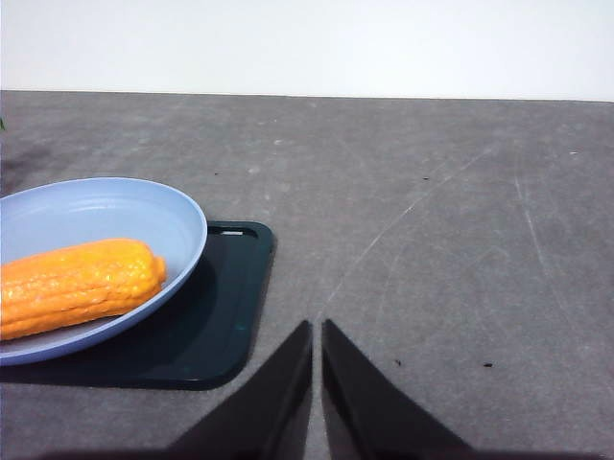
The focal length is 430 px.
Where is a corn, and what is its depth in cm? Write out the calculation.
Pixel: (76, 287)
Edge pixels: (70, 247), (87, 321)
Span in the image = √((87 − 70)² + (321 − 247)²) = 76 px
True span ≈ 4.7 cm
Depth = focal length × true span / span in the image = 430 × 4.7 / 76 = 26.6 cm
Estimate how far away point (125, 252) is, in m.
0.267
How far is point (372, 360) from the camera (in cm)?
25.8
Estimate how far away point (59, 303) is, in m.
0.246
